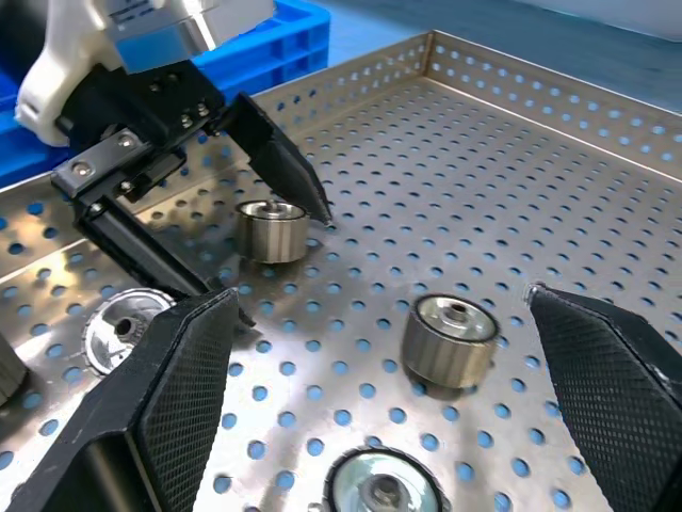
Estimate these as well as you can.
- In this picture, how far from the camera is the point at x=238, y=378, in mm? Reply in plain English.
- The estimated depth of the point at x=238, y=378 from the camera is 171 mm.
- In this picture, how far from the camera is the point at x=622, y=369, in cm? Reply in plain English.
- The distance between the lens and the point at x=622, y=369 is 6.9 cm.
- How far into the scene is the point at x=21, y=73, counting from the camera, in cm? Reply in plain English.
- Looking through the camera, the point at x=21, y=73 is about 15.4 cm away.
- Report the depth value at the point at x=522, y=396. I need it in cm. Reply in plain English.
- From the lens, the point at x=522, y=396 is about 17.6 cm away.
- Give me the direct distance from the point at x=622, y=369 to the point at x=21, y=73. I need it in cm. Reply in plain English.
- The segment joining the point at x=622, y=369 and the point at x=21, y=73 has a length of 20.4 cm.
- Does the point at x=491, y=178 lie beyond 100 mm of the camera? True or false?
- True
